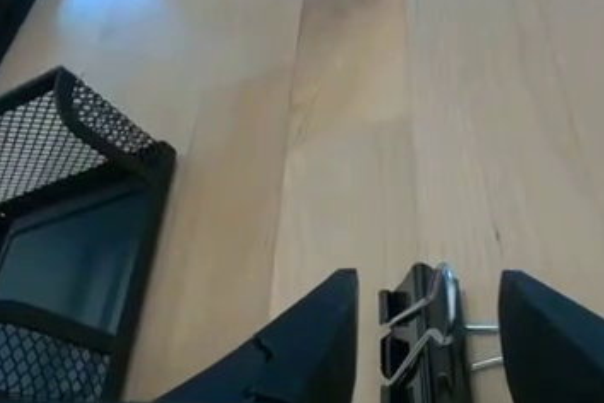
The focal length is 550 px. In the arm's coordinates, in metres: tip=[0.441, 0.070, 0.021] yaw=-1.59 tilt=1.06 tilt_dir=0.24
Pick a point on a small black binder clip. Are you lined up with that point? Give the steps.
Small black binder clip: pixel (425, 350)
Spot straight below the gripper: (463, 332)
Offset right in the picture ≈ -0.009 m
Offset up in the picture ≈ -0.004 m
Picture right, in the arm's axes = (cos(yaw), sin(yaw)) = (cos(-1.59), sin(-1.59)) = (-0.019, -1.000)
Picture up, in the arm's axes = (-sin(yaw), cos(yaw)) = (1.000, -0.019)
Move = offset right * picture right + offset up * picture up = -0.009 * (-0.019, -1.000) + (-0.004) * (1.000, -0.019) = (-0.004, 0.009) m
Goal = tip + move = (0.441, 0.070) + (-0.004, 0.009) = (0.437, 0.079) m
Length of the move = sqrt((-0.004)^2 + 0.009^2) = 0.010 m
Lined up (within 0.02 m)? 0.010 < 0.02, so yes
